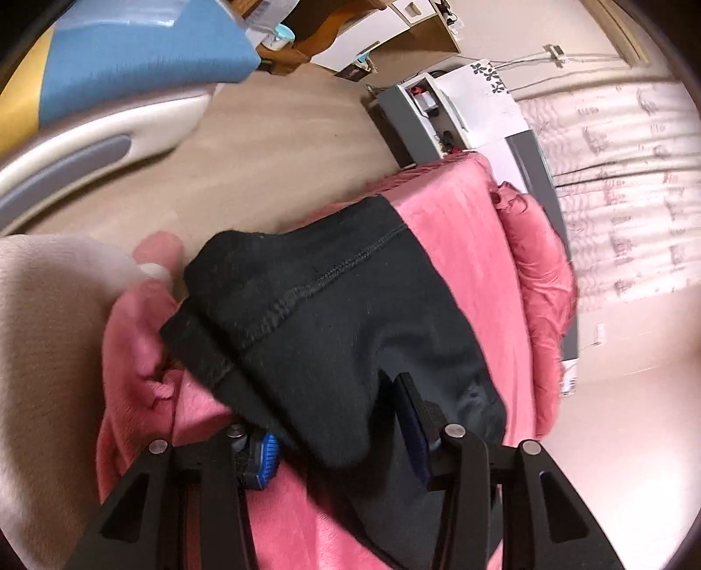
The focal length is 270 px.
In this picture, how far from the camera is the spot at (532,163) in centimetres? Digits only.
124.1

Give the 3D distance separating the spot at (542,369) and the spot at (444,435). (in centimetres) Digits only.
148.9

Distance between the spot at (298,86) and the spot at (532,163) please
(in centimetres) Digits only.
145.2

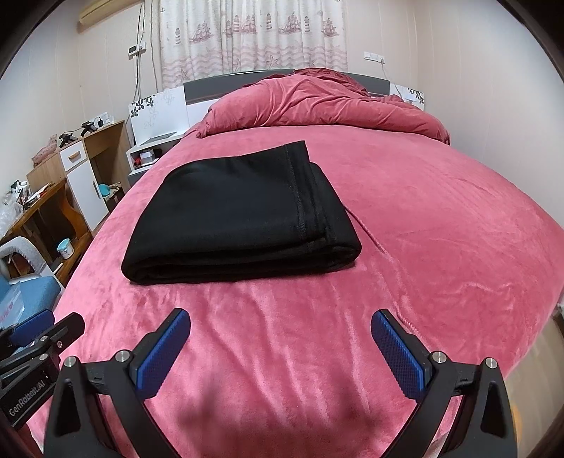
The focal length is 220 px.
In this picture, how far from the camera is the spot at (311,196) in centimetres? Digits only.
26.9

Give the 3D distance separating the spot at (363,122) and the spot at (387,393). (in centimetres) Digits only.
127.2

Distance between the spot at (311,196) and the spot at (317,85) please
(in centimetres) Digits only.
127.8

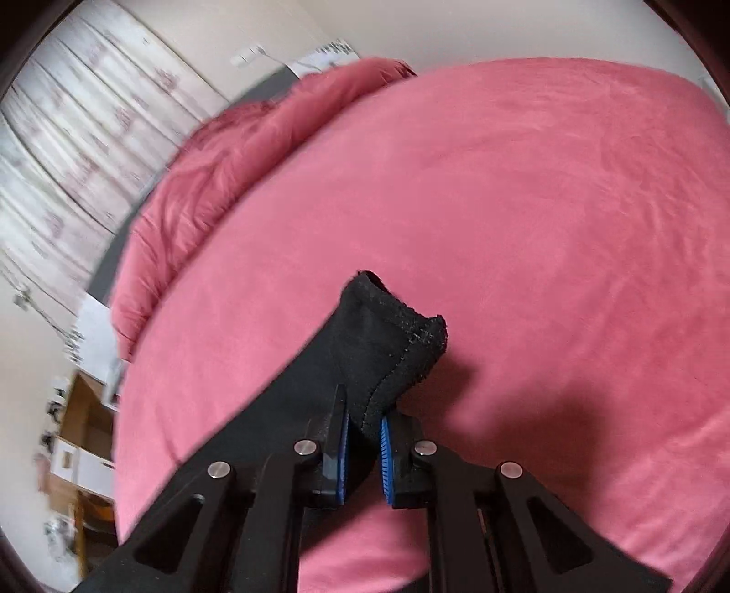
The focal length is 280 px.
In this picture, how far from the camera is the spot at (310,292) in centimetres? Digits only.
31.7

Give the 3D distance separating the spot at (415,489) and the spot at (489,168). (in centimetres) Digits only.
32.3

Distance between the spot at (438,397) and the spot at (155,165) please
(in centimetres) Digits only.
186.5

